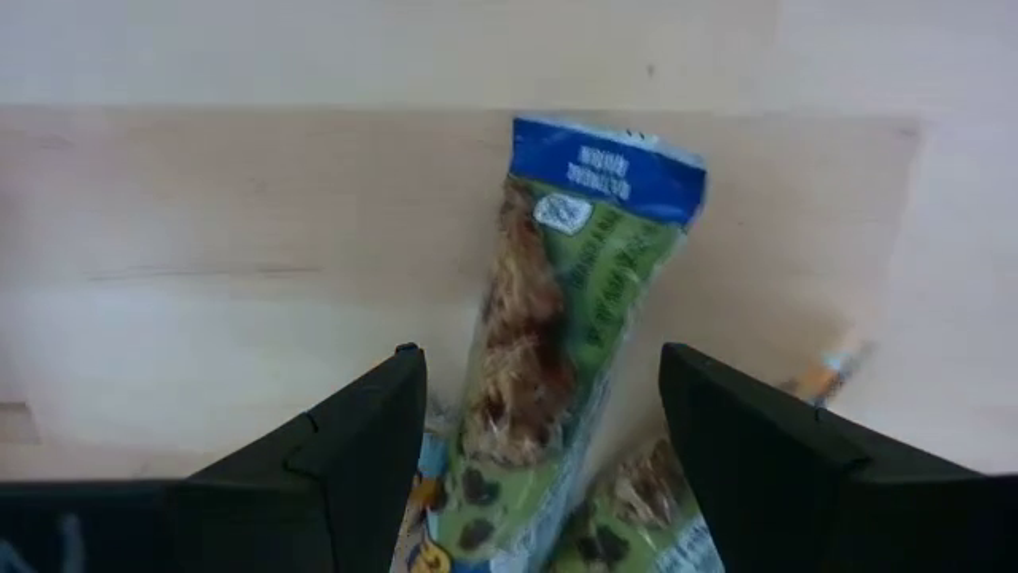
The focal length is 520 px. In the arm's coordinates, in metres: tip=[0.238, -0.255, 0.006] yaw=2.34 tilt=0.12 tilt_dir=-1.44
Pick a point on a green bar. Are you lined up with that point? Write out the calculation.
Green bar: pixel (557, 319)
Where the gripper would land: (555, 370)
Gap right in the image ≈ 0.000 m
Gap up in the image ≈ 0.016 m
Image right, in the arm's axes = (cos(yaw), sin(yaw)) = (cos(2.34), sin(2.34)) = (-0.696, 0.718)
Image up, in the arm's axes = (-sin(yaw), cos(yaw)) = (-0.718, -0.696)
Move = gap right × image right + gap up × image up = 0.000 × (-0.696, 0.718) + 0.016 × (-0.718, -0.696) = (-0.011, -0.011) m
Goal = tip + move = (0.238, -0.255) + (-0.011, -0.011) = (0.227, -0.266) m
Length of the move = √((-0.011)² + (-0.011)²) = 0.016 m
Lined up (within 0.02 m)? 0.016 < 0.02, so yes
